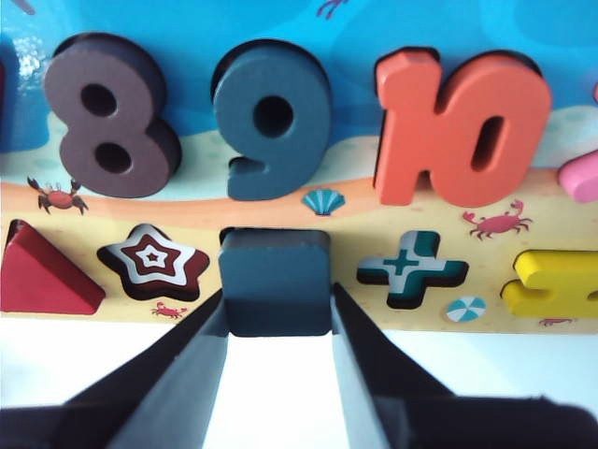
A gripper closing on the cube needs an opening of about 31 millimetres.
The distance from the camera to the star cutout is 139 millimetres.
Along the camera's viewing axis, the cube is 119 millimetres out.
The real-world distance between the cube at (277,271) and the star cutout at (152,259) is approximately 46 millimetres.
